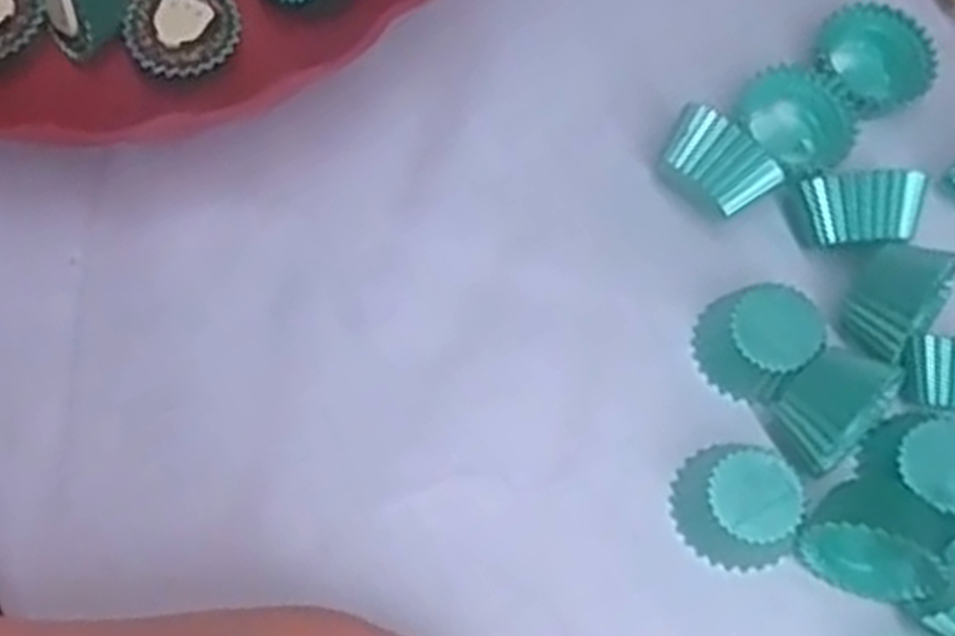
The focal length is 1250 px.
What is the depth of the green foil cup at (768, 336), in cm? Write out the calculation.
Opposite edges: (708, 380), (811, 300)
Actual span ≈ 3.5 cm
Span in the image = sqrt((811 - 708)^2 + (380 - 300)^2) = 130 px
Distance = focal length * actual span / span in the image = 1250 * 3.5 / 130 = 33.7 cm
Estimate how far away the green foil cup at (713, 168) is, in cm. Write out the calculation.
Opposite edges: (677, 117), (771, 194)
Actual span ≈ 3.3 cm
Span in the image = sqrt((771 - 677)^2 + (194 - 117)^2) = 122 px
Distance = focal length * actual span / span in the image = 1250 * 3.3 / 122 = 33.8 cm
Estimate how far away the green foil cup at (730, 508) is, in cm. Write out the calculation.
Opposite edges: (670, 507), (807, 507)
Actual span ≈ 3.5 cm
Span in the image = 807 - 670 = 137 px
Distance = focal length * actual span / span in the image = 1250 * 3.5 / 137 = 31.9 cm
